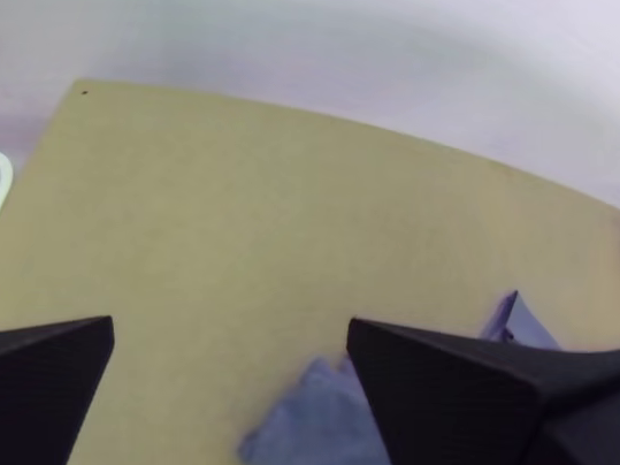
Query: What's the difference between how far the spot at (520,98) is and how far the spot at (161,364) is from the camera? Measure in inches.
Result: 9.8 inches
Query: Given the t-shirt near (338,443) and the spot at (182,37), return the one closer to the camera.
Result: The t-shirt near (338,443)
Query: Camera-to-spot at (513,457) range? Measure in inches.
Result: 2.0 inches
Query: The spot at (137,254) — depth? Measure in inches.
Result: 12.9 inches
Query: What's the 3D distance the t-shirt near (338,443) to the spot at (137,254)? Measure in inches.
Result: 9.1 inches
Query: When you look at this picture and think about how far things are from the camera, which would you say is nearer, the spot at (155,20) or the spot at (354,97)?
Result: The spot at (155,20)
